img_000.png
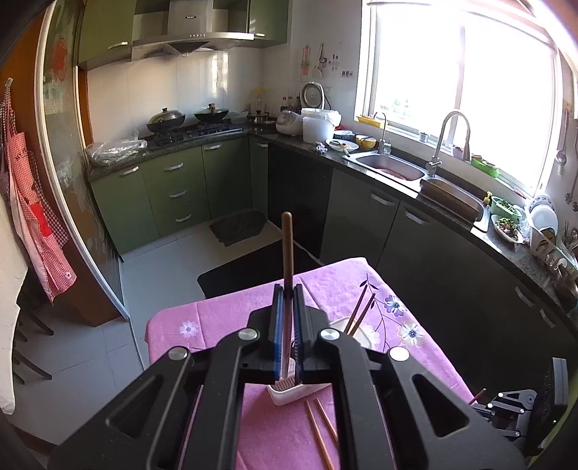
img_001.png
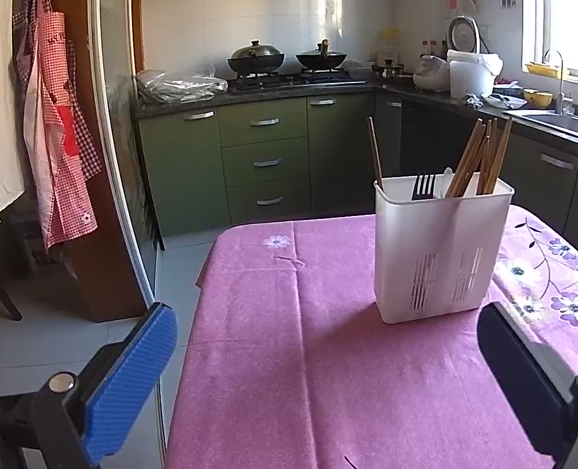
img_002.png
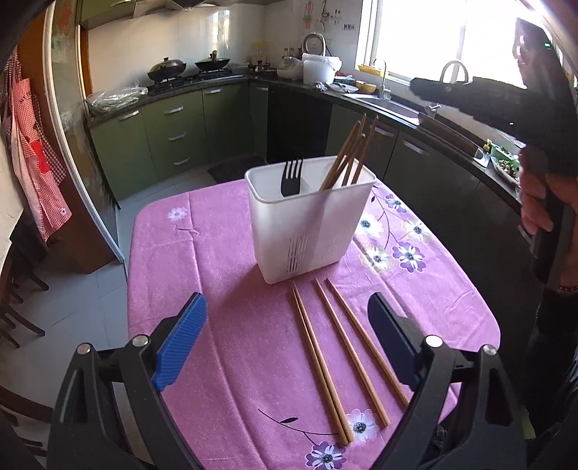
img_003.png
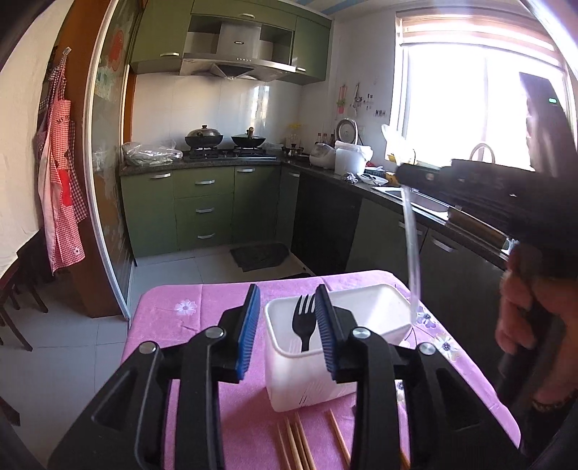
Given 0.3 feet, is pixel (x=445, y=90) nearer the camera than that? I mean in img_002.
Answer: no
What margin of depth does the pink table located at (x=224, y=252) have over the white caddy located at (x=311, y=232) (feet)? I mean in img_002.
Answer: 0.3 feet
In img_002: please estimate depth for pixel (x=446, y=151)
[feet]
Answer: 2.1 feet
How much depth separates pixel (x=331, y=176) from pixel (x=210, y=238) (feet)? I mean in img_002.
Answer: 0.5 feet
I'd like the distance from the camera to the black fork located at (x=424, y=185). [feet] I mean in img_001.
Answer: 1.2 feet
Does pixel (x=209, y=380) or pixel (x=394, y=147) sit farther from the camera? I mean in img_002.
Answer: pixel (x=394, y=147)
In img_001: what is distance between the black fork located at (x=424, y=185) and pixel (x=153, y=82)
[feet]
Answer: 5.4 feet
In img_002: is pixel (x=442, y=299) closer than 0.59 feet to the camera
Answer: no
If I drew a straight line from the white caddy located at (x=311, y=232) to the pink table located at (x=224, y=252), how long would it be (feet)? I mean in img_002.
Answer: 0.5 feet
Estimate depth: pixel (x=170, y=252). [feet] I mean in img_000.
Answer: 5.3 feet
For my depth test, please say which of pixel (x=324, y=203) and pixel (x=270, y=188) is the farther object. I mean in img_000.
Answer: pixel (x=270, y=188)
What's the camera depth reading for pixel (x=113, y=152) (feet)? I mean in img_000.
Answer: 3.6 feet
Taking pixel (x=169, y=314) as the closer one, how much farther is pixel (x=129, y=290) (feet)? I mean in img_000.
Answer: 2.8 feet
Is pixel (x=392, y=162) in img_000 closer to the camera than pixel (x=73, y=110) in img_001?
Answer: no
